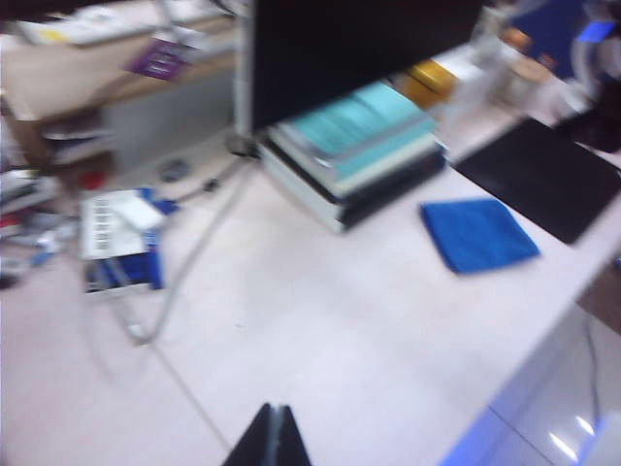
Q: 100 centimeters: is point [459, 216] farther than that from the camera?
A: Nope
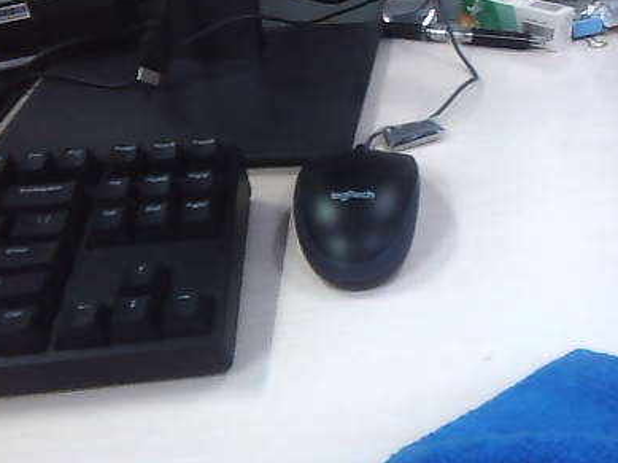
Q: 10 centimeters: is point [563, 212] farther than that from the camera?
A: Yep
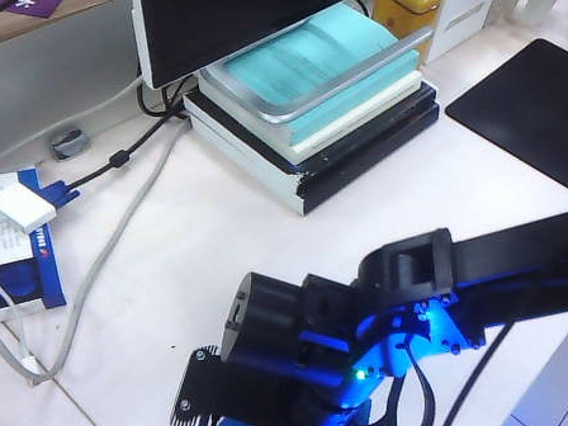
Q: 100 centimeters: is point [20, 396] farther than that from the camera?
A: Nope
